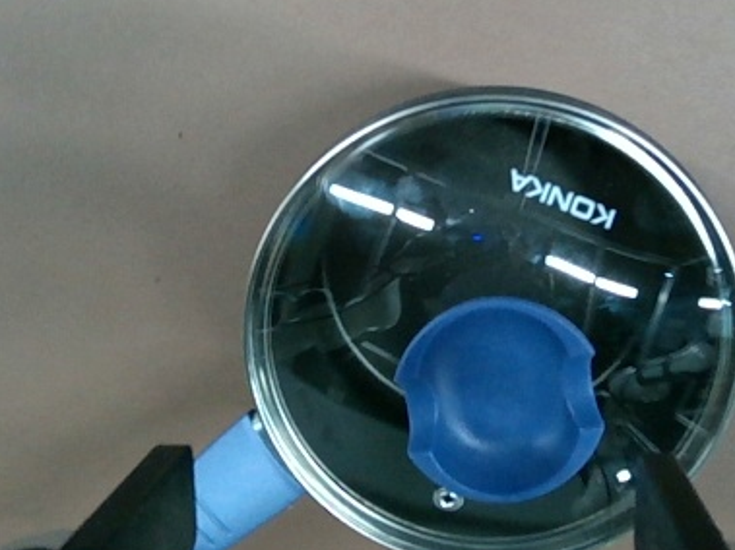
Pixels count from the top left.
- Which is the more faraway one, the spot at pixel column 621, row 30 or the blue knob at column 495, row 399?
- the spot at pixel column 621, row 30
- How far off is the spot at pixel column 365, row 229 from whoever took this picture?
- about 10.3 in
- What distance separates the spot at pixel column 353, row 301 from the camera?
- about 10.6 in
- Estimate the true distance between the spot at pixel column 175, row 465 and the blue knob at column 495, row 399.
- about 3.7 in
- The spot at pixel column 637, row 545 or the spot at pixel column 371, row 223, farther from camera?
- the spot at pixel column 371, row 223
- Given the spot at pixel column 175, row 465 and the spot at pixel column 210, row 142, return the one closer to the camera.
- the spot at pixel column 175, row 465
